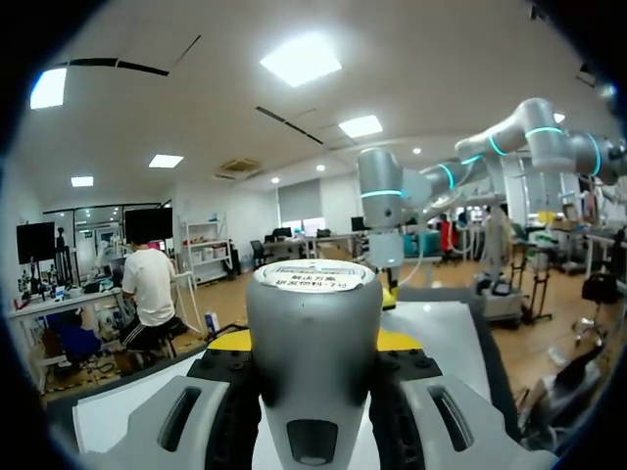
**Question:** Of the probe @ column 313, row 324 and the point at column 250, row 131, which lies nearer to the camera?
**Answer:** The probe @ column 313, row 324

**Question:** Is the gap between the camera and the point at column 219, row 103 smaller than 300 cm?
**Answer:** Yep

**Question:** depth of the point at column 250, row 206
**Answer:** About 565 cm

**Question:** Estimate the real-world distance between the probe @ column 313, row 324 and the point at column 171, row 142.
**Answer:** About 363 cm

**Question:** Of the point at column 180, row 214 and the point at column 354, row 330, which is a longer way from the camera?
**Answer:** The point at column 180, row 214

**Question:** How far does the point at column 171, row 142 lie from the point of view of this shot?
**Answer:** About 237 cm

**Question:** What's the distance between the point at column 180, row 214 and the point at column 219, row 103?
**Answer:** About 323 cm

